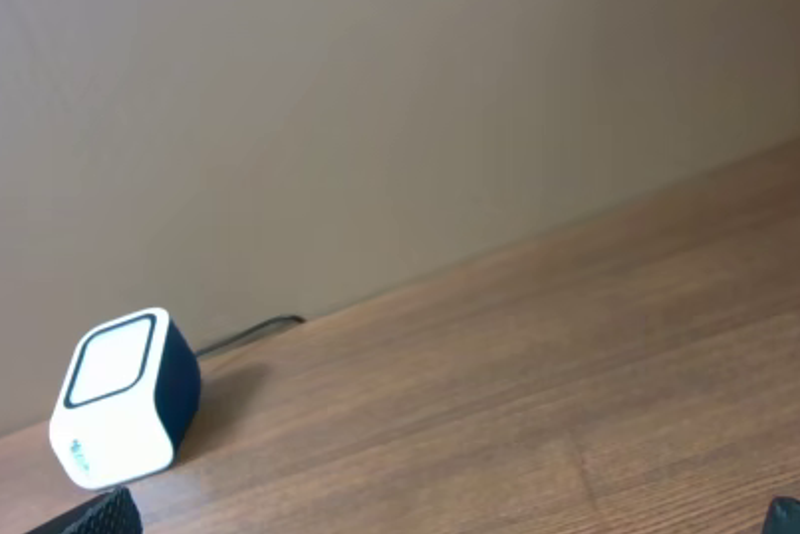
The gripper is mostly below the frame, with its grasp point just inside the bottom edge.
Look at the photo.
The white cube scanner near column 126, row 409 is at a depth of forty-seven centimetres.
To be in line with the white cube scanner near column 126, row 409, the fingertips should slide twenty-four centimetres to the left.
